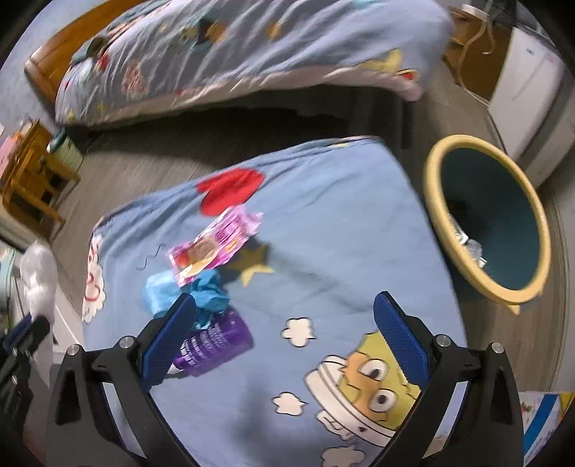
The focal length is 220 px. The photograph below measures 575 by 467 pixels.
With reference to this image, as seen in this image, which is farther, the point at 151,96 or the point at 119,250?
the point at 151,96

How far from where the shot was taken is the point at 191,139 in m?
0.704

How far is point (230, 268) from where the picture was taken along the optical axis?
242mm

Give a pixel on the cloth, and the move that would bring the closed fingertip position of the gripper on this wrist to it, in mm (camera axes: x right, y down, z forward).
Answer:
(323, 223), offset (43, -50, 116)

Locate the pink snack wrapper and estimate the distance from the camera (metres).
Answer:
(216, 244), 0.226 metres

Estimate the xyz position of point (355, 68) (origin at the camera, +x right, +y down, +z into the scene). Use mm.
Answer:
(94, -220, 219)

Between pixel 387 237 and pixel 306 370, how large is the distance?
6.44 inches

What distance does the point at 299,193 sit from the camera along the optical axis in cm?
26.4

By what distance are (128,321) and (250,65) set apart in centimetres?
48.3

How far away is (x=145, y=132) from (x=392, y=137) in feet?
3.320

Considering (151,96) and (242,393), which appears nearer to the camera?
(242,393)

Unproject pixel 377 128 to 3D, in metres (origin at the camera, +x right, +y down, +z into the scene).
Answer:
(0.196, -0.225, 0.398)

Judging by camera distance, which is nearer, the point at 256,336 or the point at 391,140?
the point at 256,336

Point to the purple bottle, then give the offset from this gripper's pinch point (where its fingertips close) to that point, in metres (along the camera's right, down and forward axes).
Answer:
[216,341], offset (-0.065, 0.064, 0.055)

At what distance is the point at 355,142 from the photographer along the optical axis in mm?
285

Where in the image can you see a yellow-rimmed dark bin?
[492, 219]

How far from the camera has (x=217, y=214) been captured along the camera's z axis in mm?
270

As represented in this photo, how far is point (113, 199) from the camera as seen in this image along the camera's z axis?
67.4 cm

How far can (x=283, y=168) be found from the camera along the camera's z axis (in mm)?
279

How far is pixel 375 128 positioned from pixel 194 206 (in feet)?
1.255

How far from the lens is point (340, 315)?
203mm
